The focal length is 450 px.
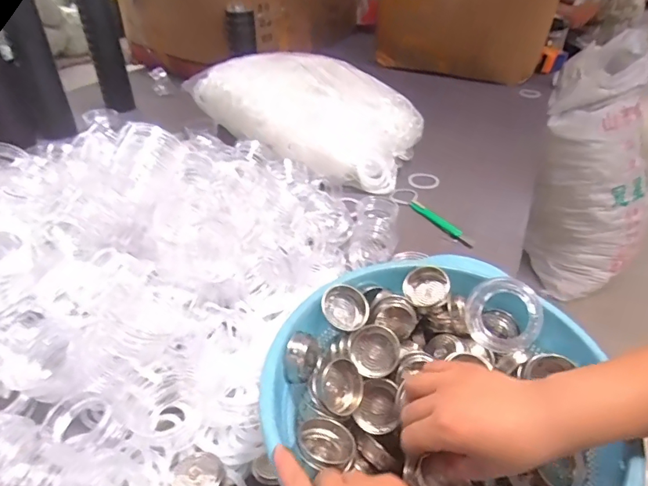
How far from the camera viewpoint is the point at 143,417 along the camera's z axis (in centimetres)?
43.8

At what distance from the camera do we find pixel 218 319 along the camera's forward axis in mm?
503

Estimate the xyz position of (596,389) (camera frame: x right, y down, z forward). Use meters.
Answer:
(0.183, 0.099, 0.293)

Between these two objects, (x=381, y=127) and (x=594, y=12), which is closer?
(x=381, y=127)

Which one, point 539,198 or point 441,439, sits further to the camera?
point 539,198

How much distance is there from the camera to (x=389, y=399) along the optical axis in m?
0.411

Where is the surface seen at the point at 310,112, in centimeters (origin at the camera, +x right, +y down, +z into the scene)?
(-2.3, -24.0, 83.1)

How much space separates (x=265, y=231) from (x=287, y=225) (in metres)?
0.032

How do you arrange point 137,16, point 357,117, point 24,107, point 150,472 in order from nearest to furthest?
point 150,472 < point 357,117 < point 24,107 < point 137,16

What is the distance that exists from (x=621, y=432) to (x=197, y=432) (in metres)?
0.348

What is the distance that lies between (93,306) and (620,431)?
46.2cm

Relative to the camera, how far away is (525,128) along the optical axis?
1407 mm

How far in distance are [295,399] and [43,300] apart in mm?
297

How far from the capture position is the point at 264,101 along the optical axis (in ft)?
2.803

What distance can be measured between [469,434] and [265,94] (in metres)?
0.721

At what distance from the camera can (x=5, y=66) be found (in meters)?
0.912

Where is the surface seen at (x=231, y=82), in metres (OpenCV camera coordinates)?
(-0.183, -0.323, 0.916)

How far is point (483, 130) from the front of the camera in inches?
57.51

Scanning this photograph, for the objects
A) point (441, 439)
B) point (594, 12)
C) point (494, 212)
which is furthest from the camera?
point (594, 12)

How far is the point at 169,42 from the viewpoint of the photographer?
1.301m

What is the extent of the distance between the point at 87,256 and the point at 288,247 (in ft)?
0.720

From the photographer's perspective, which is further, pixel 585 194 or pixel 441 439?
pixel 585 194

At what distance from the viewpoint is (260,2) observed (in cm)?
123.2
